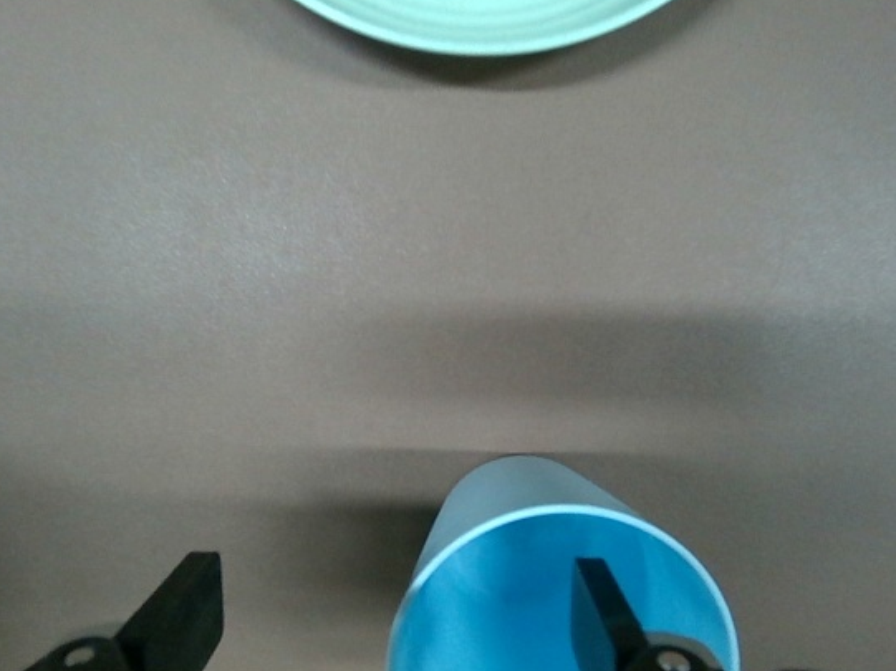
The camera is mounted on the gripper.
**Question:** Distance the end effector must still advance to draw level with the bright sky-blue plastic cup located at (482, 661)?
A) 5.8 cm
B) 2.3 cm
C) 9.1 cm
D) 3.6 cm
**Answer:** B)

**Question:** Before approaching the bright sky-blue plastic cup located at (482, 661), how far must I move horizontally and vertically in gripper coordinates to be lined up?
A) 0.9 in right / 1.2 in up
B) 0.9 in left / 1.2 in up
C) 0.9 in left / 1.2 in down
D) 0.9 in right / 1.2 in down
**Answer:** D)

